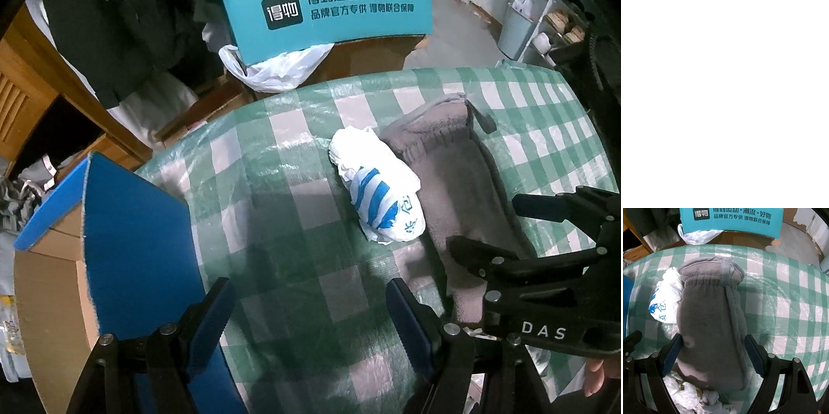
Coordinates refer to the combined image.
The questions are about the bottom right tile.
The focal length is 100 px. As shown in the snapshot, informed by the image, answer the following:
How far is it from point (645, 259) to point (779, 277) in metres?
0.312

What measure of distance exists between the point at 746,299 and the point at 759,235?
28.8 centimetres

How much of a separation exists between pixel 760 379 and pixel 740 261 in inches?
8.46

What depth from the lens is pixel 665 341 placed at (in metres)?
0.141

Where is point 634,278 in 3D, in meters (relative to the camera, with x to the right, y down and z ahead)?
(-0.238, -0.089, 0.162)

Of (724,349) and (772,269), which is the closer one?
(724,349)

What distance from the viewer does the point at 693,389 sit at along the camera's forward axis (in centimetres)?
8.7

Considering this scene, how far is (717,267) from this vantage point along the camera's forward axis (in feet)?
0.342

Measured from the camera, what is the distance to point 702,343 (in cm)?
10.6

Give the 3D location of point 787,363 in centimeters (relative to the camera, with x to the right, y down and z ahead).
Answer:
(5.8, 4.7, 6.6)

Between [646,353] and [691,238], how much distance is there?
36.0cm

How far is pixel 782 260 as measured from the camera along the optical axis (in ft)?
0.500

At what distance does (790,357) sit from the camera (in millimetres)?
146

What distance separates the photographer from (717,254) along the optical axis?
15.8 centimetres

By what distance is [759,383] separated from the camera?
13.6 centimetres

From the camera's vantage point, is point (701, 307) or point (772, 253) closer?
point (701, 307)
